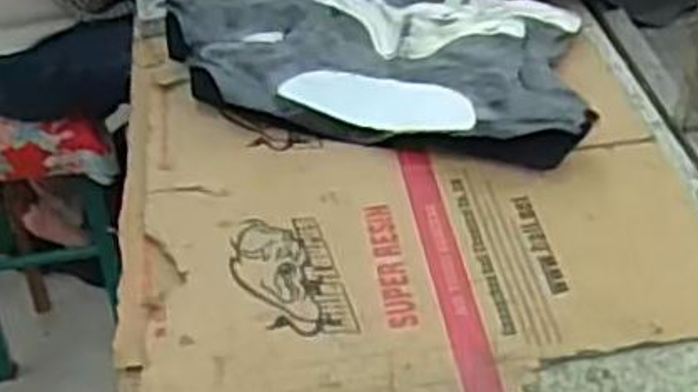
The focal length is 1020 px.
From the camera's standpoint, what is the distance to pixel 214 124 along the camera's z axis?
0.997 m

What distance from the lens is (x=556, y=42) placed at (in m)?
1.055

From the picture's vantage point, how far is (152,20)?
1.127 m

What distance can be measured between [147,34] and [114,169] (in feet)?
1.058

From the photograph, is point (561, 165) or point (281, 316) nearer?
point (281, 316)

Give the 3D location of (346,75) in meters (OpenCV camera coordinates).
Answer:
(-0.002, -0.117, 0.997)

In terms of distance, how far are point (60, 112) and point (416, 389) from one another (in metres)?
0.891

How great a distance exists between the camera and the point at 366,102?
97.2 centimetres

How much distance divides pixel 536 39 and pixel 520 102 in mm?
140

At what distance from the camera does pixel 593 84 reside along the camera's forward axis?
100.7 cm

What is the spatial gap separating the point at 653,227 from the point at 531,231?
102 mm

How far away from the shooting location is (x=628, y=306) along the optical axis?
789 mm

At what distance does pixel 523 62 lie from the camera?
38.59 inches

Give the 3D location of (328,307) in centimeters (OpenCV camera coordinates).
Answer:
(-1.6, 8.7, 80.0)

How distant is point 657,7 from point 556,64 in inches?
8.39

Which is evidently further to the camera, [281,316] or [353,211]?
[353,211]

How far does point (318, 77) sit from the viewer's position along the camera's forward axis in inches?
39.07

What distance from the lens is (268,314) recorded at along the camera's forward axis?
79.8 cm

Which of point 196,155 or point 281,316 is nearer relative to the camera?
point 281,316

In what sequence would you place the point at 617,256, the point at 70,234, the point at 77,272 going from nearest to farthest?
the point at 617,256, the point at 70,234, the point at 77,272

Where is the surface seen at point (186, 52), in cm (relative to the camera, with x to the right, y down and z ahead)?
(-16.5, -14.5, 103.3)

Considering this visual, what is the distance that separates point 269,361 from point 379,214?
0.178 m

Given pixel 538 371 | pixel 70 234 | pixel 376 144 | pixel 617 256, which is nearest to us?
pixel 538 371
